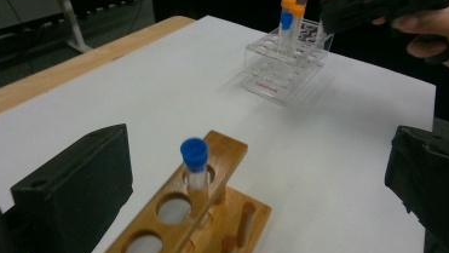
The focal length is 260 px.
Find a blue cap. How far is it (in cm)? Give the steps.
Pixel: (193, 148)
Edge pixels: (194, 138), (194, 171)
Span in the image = 171 - 138 = 33 px
Real span ≈ 2.0 cm
Depth = focal length · real span / span in the image = 260 · 2.0 / 33 = 15.8 cm
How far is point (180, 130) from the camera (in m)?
0.343
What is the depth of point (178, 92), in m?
0.404
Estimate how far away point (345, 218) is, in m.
0.263
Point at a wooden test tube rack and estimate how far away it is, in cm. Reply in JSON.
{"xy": [225, 212], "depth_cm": 24.5}
